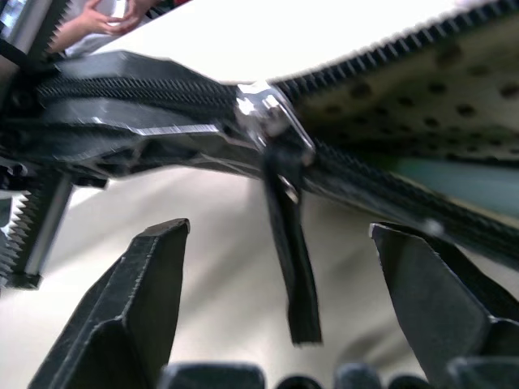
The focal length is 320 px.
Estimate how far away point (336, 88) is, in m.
0.069
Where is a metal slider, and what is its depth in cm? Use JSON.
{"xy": [265, 115], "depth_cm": 7.4}
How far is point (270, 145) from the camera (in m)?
0.077
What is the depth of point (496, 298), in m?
0.061
